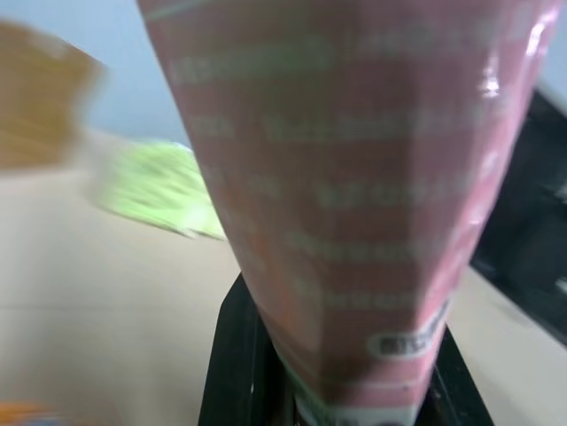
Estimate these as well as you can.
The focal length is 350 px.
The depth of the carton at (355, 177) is 4.8 cm.
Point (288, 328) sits 6.2 cm from the camera.
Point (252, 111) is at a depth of 4.8 cm.
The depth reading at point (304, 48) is 4.4 cm.
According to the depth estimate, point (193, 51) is 4.8 cm from the camera.
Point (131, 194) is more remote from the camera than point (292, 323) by 36.8 cm.
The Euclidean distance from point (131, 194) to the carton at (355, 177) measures 42.9 cm.
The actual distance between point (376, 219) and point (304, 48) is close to 2.5 cm.
